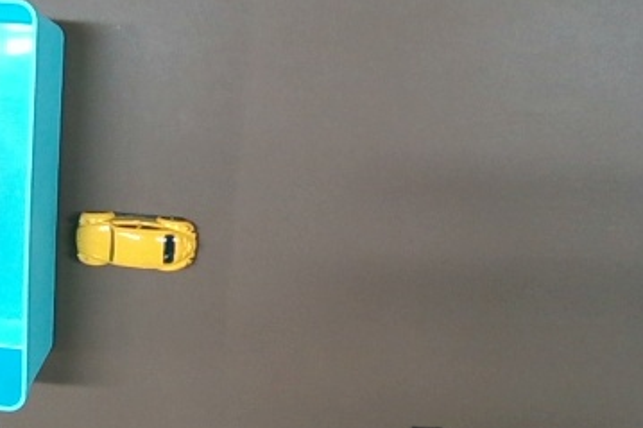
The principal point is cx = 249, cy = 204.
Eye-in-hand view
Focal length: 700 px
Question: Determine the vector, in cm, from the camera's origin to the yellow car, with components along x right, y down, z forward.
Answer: (-12.1, 3.1, 60.6)

